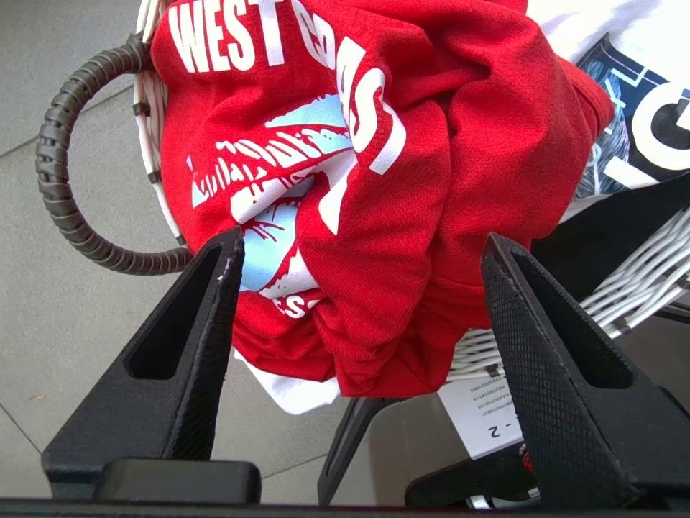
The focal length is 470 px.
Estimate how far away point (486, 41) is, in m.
0.164
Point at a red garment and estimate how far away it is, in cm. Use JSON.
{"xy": [476, 116], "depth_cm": 16.7}
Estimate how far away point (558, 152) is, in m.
0.170
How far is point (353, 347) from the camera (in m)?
0.217
